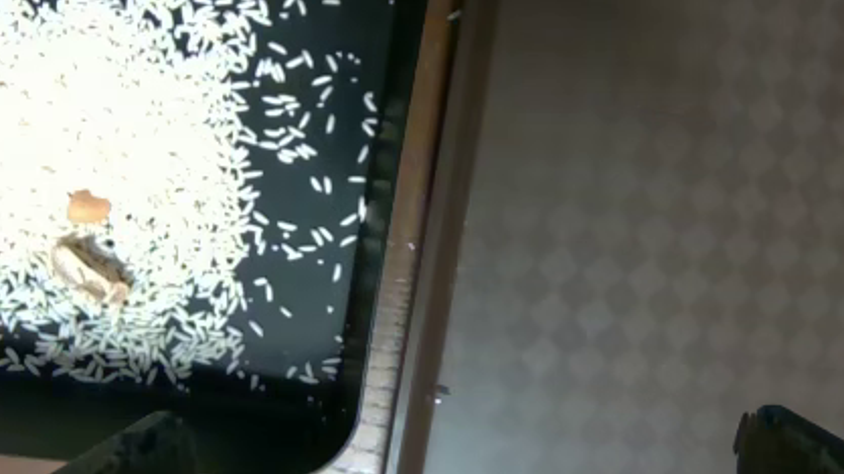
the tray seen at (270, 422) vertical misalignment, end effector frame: 10.0 centimeters down.
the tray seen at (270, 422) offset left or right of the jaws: 6.9 centimeters to the left.
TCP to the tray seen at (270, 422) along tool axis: 10.8 centimeters.
